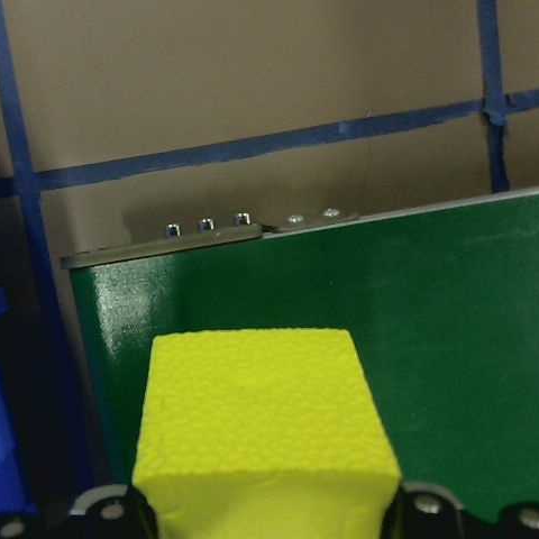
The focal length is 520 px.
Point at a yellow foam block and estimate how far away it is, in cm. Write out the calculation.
Position in the image: (264, 444)
Edge pixels: (140, 434), (384, 434)
Span in the image = 384 − 140 = 244 px
Actual span ≈ 5.7 cm
Distance from the camera = focal length × actual span / span in the image = 520 × 5.7 / 244 = 12.1 cm
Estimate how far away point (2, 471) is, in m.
0.248
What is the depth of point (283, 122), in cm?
26.5
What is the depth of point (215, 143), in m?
0.266
